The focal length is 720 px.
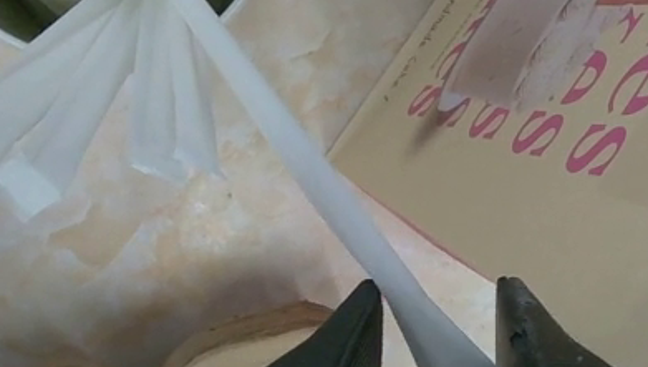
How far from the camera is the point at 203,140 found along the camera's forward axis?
19.1 cm

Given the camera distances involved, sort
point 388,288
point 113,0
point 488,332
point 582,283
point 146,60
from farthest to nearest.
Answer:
point 488,332
point 113,0
point 146,60
point 582,283
point 388,288

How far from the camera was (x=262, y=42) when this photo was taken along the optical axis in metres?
0.384

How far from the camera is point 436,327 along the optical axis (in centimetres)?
12.5

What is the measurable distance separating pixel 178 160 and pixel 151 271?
0.217 metres

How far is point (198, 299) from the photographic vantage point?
1.316 ft

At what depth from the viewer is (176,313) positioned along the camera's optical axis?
400 millimetres

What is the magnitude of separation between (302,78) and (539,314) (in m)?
0.290

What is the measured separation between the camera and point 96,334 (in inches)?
15.50

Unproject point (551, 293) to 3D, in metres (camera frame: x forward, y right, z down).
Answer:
(0.182, 0.060, 0.029)

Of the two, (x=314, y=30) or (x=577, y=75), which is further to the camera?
(x=314, y=30)

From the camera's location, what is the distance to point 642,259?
15.9 centimetres

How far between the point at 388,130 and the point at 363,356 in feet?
0.810

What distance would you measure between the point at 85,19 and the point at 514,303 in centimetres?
15.0

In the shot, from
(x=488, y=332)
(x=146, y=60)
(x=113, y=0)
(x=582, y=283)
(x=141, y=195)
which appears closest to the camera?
(x=582, y=283)

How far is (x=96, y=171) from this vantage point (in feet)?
1.245

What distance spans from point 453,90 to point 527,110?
6.9 centimetres

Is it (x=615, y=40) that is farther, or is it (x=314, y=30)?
(x=314, y=30)

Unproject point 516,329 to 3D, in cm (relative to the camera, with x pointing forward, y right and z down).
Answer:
(10.9, 3.0, 2.3)

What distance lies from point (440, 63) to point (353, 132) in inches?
2.81

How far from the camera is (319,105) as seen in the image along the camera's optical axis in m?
0.395

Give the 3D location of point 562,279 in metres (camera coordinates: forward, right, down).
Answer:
(0.181, 0.063, 0.025)
